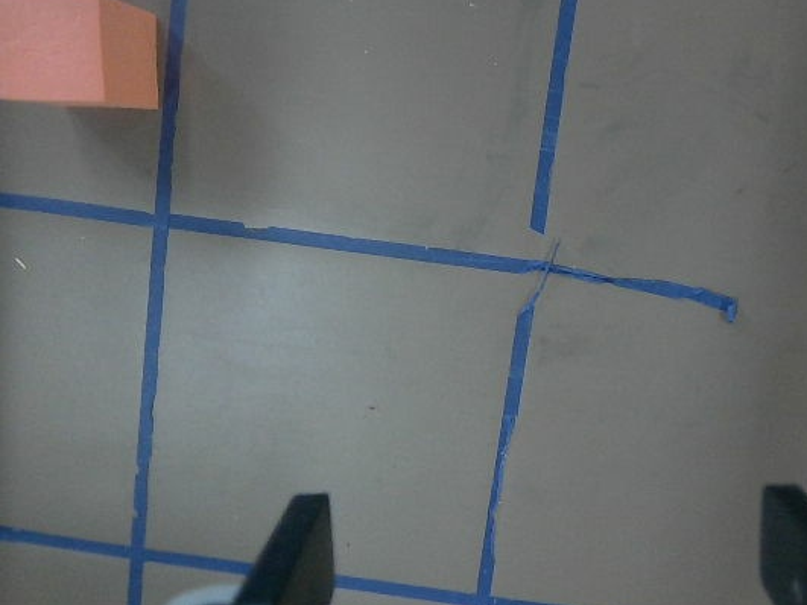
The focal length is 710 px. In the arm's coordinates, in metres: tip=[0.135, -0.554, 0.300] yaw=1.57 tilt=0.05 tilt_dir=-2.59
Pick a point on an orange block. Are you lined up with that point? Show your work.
Orange block: pixel (72, 47)
Where the gripper would land: (521, 305)
Offset right in the picture ≈ -0.245 m
Offset up in the picture ≈ 0.158 m
Picture right, in the arm's axes = (cos(yaw), sin(yaw)) = (cos(1.57), sin(1.57)) = (0.001, 1.000)
Picture up, in the arm's axes = (-sin(yaw), cos(yaw)) = (-1.000, 0.001)
Move = offset right × picture right + offset up × picture up = -0.245 × (0.001, 1.000) + 0.158 × (-1.000, 0.001) = (-0.158, -0.245) m
Target = tip + move = (0.135, -0.554) + (-0.158, -0.245) = (-0.023, -0.799) m
Length of the move = √((-0.158)² + (-0.245)²) = 0.292 m
Lined up (within 0.02 m)? 0.292 ≥ 0.02, so no
